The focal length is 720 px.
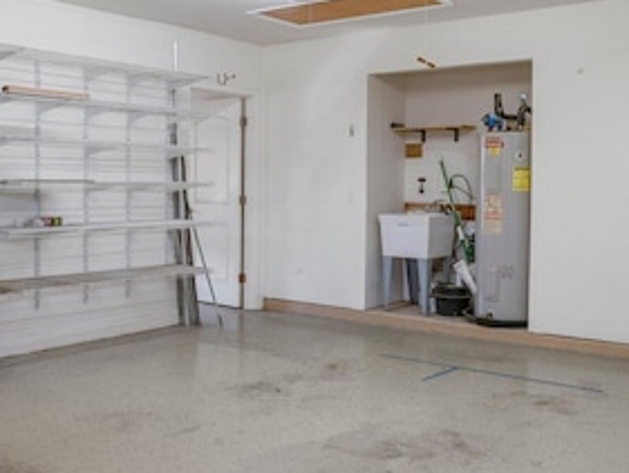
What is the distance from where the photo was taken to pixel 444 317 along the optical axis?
6504 mm

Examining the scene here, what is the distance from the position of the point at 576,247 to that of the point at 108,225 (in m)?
3.65

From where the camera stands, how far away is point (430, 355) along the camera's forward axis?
5.46 m

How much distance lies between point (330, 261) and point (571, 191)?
237cm

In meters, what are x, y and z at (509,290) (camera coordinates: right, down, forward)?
(1.61, 0.44, 6.01)

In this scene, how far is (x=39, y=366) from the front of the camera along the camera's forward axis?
16.8 ft

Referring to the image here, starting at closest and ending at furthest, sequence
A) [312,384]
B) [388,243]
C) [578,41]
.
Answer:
[312,384] → [578,41] → [388,243]

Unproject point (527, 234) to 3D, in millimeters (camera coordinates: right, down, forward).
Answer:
(1756, -24, 5966)

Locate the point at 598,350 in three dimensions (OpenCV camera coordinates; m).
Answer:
(2.15, 0.85, 5.50)

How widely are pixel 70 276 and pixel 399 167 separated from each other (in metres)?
3.45

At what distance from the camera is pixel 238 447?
3539 mm

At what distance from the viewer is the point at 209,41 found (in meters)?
6.76

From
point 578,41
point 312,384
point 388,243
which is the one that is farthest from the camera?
point 388,243

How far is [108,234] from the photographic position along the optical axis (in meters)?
6.03

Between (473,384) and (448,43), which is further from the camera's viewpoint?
(448,43)

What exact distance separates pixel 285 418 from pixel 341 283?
3028mm

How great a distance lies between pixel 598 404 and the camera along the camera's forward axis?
13.9ft

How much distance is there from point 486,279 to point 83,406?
134 inches

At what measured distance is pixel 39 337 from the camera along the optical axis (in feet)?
18.3

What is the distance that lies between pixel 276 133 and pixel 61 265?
8.49ft

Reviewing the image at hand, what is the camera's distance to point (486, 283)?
6082 millimetres

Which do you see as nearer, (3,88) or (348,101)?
(3,88)

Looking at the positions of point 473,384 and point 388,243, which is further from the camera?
point 388,243
